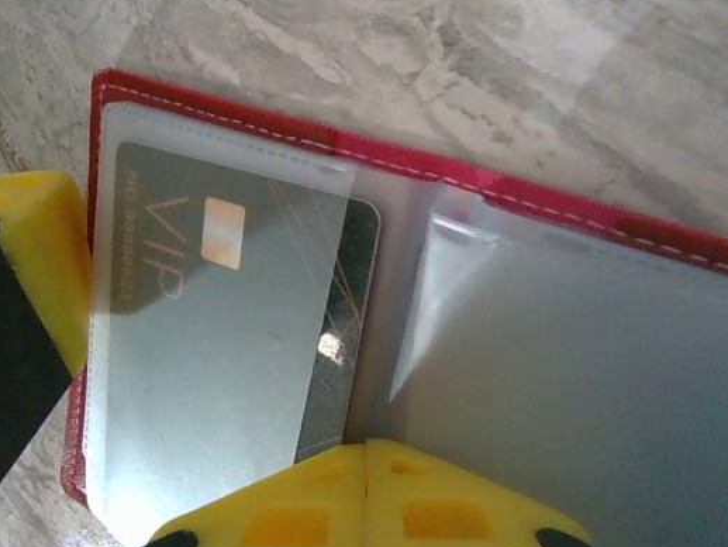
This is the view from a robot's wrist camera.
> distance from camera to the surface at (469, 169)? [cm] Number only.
8.0
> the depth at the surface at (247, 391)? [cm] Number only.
10.3
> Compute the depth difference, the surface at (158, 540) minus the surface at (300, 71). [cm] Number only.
-2.7
